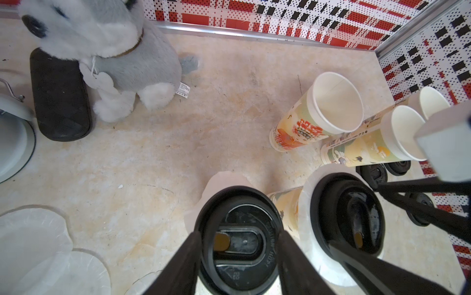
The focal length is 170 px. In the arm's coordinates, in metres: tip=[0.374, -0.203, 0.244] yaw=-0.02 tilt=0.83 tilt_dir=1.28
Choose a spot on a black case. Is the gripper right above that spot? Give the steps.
Black case: at (59, 97)
Going straight down, the gripper lands at: (223, 229)
Gap right in the image: about -0.238 m
Gap up in the image: about 0.172 m
Image right, in the arm's axes = (cos(yaw), sin(yaw)) = (cos(-0.02), sin(-0.02)) = (1.000, -0.020)
Image up, in the arm's axes = (-sin(yaw), cos(yaw)) = (0.020, 1.000)
Move = gap right * image right + gap up * image up = -0.238 * (1.000, -0.020) + 0.172 * (0.020, 1.000) = (-0.235, 0.177) m
New position = tip + move = (0.374, -0.203) + (-0.235, 0.177) = (0.139, -0.026) m
Distance to move = sqrt((-0.235)^2 + 0.177^2) = 0.294 m
Lined up (within 0.02 m)? 0.294 >= 0.02, so no
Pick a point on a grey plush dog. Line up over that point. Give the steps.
Grey plush dog: at (122, 51)
Going straight down, the gripper lands at: (223, 229)
Gap right in the image: about -0.123 m
Gap up in the image: about 0.190 m
Image right, in the arm's axes = (cos(yaw), sin(yaw)) = (cos(-0.02), sin(-0.02)) = (1.000, -0.020)
Image up, in the arm's axes = (-sin(yaw), cos(yaw)) = (0.020, 1.000)
Move = gap right * image right + gap up * image up = -0.123 * (1.000, -0.020) + 0.190 * (0.020, 1.000) = (-0.119, 0.192) m
New position = tip + move = (0.374, -0.203) + (-0.119, 0.192) = (0.255, -0.011) m
Distance to move = sqrt((-0.119)^2 + 0.192^2) = 0.226 m
Lined up already (within 0.02 m)? 0.226 >= 0.02, so no
